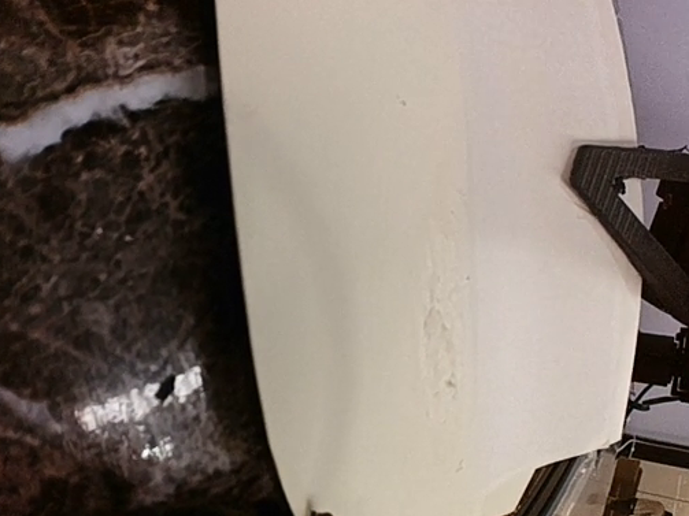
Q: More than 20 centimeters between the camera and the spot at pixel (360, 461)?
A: no
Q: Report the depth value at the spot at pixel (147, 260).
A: approximately 6.5 centimeters
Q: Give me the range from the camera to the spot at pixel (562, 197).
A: approximately 15.1 centimeters
